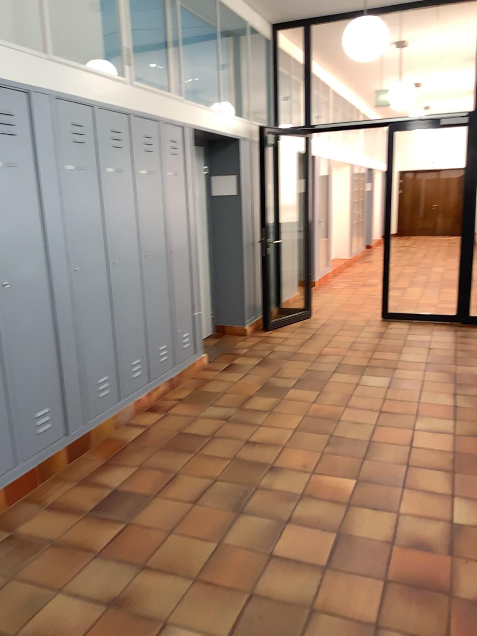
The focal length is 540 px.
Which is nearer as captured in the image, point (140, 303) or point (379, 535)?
point (379, 535)

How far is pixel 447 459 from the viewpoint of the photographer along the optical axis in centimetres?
325

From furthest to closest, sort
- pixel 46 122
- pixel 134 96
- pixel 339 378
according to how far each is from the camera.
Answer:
1. pixel 339 378
2. pixel 134 96
3. pixel 46 122

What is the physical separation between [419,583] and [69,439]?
2.17 m

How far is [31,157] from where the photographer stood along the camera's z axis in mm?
2925

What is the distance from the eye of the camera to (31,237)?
9.71ft

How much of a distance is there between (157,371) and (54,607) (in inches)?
93.2

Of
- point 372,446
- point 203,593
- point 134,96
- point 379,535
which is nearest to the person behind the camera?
point 203,593

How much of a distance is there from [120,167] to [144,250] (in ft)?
2.17

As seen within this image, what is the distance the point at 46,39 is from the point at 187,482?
2.98 metres

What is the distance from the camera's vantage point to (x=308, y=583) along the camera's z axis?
2.23 metres

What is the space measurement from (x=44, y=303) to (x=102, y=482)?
1.08 meters

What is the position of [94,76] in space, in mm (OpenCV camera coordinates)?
(-914, -1534, 3391)

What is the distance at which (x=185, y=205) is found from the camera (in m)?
4.71

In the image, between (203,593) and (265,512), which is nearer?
(203,593)

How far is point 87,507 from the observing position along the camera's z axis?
112 inches

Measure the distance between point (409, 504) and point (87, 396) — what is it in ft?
6.77

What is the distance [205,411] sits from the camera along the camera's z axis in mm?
4055

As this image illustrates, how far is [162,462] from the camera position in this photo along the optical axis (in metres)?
3.29

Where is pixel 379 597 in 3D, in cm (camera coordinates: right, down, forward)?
(56, 111, 214)

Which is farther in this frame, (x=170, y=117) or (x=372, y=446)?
(x=170, y=117)

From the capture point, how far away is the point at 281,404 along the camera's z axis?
164 inches

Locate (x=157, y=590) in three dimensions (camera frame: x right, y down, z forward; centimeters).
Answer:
(-33, 112, 222)
